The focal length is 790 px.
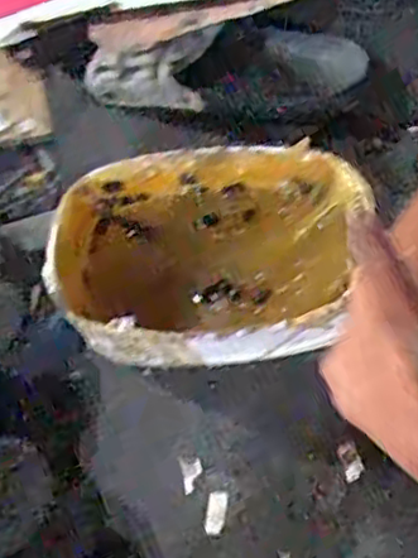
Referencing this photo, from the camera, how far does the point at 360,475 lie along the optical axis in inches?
20.00

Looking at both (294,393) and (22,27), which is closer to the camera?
(294,393)

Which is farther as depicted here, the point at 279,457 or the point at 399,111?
the point at 399,111

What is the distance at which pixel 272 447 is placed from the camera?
524 millimetres

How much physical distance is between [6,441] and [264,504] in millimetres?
164

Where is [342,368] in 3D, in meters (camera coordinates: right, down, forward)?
(0.053, 0.035, 0.314)

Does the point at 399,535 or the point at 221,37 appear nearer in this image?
the point at 399,535

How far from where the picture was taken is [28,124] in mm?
642

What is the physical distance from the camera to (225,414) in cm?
53.2

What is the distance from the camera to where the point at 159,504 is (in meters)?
0.52

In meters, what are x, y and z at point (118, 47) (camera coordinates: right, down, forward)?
(-0.070, -0.180, 0.607)

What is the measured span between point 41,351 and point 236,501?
161 millimetres

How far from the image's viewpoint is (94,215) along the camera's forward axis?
534 millimetres

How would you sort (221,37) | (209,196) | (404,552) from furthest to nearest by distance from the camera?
(221,37) → (209,196) → (404,552)

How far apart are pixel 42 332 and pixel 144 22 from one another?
9.95 inches

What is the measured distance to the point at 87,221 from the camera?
1.753 ft

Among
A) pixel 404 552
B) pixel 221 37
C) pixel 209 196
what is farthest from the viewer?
pixel 221 37

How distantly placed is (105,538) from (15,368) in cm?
12.1

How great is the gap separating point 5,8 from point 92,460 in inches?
16.27

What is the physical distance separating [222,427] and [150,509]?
65 millimetres

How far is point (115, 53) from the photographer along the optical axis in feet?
1.99

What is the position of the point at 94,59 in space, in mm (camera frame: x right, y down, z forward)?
(-88, -169, 606)

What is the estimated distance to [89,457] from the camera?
52.1 centimetres
